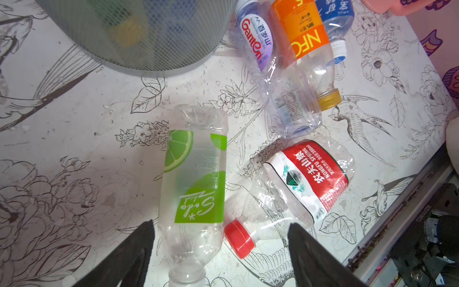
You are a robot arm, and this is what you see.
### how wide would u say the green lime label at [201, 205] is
0.038m

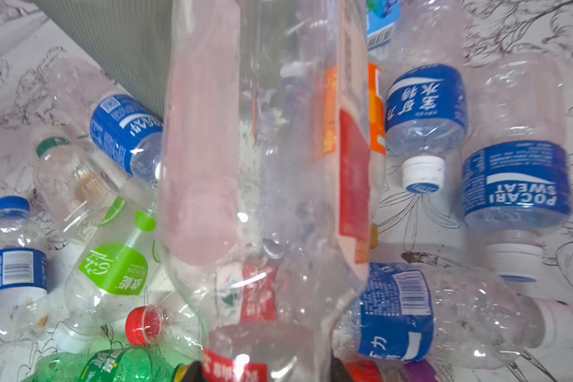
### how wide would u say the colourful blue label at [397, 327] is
0.047m

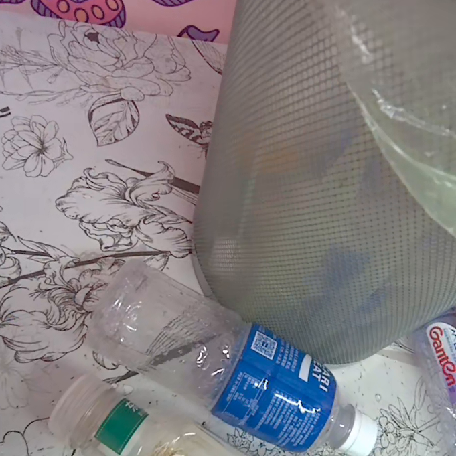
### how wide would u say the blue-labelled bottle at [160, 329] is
0.063m

